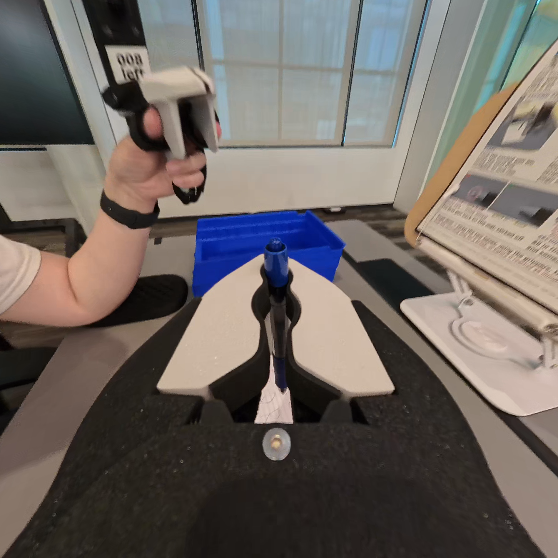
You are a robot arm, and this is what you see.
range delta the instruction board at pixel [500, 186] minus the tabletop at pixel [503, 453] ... 0.042 metres
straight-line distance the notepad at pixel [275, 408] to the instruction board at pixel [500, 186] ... 0.401 metres
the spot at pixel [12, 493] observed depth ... 0.227 metres
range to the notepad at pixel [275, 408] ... 0.297 metres
